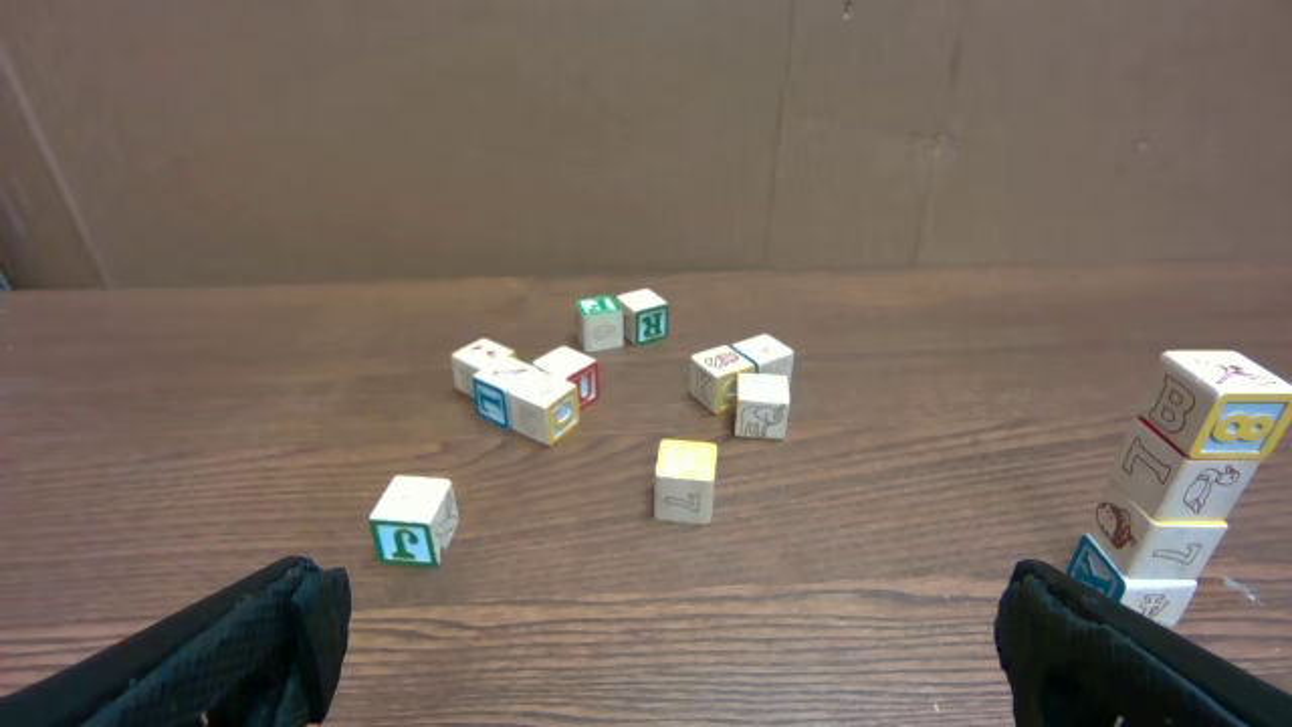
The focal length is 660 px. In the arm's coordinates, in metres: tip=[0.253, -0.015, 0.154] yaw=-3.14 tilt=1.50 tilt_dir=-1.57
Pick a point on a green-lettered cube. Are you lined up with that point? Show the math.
Green-lettered cube: pixel (414, 513)
Spot straight below the gripper: below the picture
Offset right in the picture ≈ -0.106 m
Offset up in the picture ≈ 0.160 m
Picture right, in the arm's axes = (cos(yaw), sin(yaw)) = (cos(-3.14), sin(-3.14)) = (-1.000, -0.002)
Picture up, in the arm's axes = (-sin(yaw), cos(yaw)) = (0.002, -1.000)
Move = offset right × picture right + offset up × picture up = -0.106 × (-1.000, -0.002) + 0.160 × (0.002, -1.000) = (0.106, -0.160) m
Target = tip + move = (0.253, -0.015) + (0.106, -0.160) = (0.359, -0.175) m
Distance to move = √(0.106² + (-0.160)²) = 0.192 m
Lined up (within 0.02 m)? 0.192 ≥ 0.02, so no
